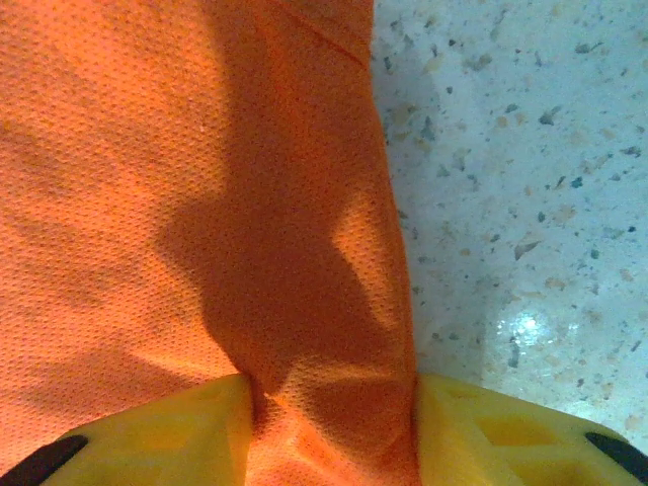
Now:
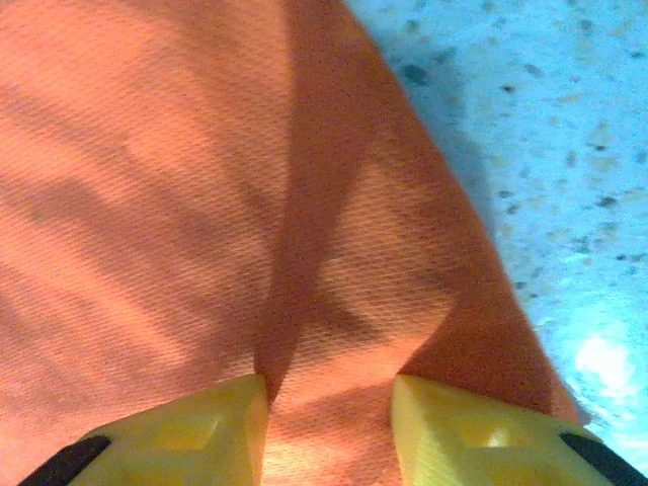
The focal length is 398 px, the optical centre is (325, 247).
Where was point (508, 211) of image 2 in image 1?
moved
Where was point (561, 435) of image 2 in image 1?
on the gripper
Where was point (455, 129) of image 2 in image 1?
moved
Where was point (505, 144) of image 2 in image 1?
moved
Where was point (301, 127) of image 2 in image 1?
moved
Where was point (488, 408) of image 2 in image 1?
on the gripper
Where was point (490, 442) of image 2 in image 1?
on the gripper
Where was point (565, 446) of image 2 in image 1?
on the gripper
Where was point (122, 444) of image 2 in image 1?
on the gripper
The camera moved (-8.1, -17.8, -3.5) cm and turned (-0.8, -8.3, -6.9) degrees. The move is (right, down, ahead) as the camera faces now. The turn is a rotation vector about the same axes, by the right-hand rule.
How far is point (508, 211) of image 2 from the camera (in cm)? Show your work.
Match in image 1: it moved, so can't triangulate
Depth by eye ≈ 7.5 cm
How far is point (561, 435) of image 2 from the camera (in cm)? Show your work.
Match in image 1: it moves with the camera, so can't triangulate
Depth by eye ≈ 6.2 cm
